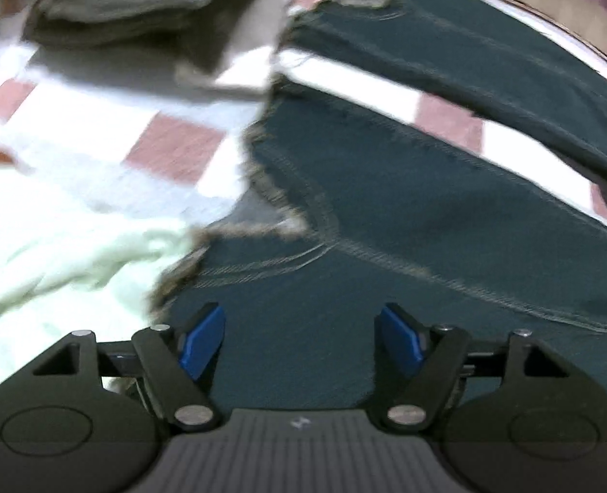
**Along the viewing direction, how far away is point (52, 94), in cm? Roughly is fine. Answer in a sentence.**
The distance from the camera to point (52, 94) is 27cm.

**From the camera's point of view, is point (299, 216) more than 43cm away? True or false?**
False.

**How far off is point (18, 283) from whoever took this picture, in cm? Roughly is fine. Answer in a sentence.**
The distance between the lens and point (18, 283) is 18cm.

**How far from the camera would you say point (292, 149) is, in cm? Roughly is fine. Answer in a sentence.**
Relative to the camera, point (292, 149) sits at a depth of 26cm.

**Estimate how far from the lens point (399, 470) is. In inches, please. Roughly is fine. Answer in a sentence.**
The range from the camera to point (399, 470) is 2in.

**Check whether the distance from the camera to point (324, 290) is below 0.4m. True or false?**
True.

